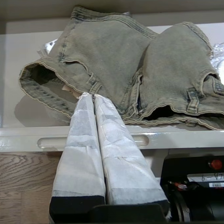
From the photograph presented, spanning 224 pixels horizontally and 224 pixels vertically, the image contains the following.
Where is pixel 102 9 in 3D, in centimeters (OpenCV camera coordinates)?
(-2.2, -22.6, 47.7)

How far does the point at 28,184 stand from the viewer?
1.417 feet

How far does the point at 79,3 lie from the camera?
447mm

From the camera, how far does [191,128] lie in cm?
30.1

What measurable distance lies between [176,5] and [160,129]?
33.1 cm

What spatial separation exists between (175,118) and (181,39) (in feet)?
0.61

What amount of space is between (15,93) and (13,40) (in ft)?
0.41

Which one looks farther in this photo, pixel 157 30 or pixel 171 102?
pixel 157 30

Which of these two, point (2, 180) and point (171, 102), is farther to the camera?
point (2, 180)

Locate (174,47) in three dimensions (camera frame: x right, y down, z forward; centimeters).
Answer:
(10.8, -11.4, 40.6)

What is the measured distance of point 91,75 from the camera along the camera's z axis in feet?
1.21

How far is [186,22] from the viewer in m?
0.48

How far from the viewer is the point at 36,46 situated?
18.30 inches

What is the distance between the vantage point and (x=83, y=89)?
324mm

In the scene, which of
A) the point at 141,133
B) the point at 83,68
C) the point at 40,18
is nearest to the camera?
the point at 141,133

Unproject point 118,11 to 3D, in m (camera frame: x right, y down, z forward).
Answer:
(0.013, -0.225, 0.490)

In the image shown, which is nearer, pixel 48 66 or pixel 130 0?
pixel 48 66

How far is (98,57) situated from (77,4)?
147 millimetres

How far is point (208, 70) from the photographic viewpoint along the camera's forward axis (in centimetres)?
35.2

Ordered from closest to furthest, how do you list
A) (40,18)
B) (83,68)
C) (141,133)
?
1. (141,133)
2. (83,68)
3. (40,18)

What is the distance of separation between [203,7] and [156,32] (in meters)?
0.12

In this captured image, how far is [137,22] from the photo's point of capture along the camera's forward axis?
18.47 inches

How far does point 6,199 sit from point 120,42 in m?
0.40
